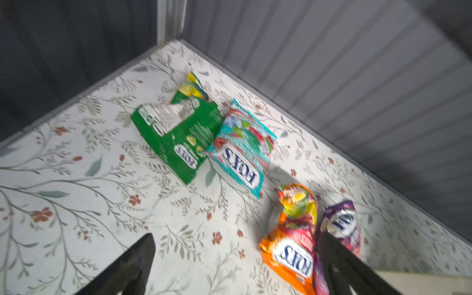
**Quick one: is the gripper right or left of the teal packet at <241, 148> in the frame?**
left

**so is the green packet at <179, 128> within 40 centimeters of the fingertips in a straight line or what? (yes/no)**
yes

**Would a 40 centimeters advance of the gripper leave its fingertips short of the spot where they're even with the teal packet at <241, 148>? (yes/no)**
no

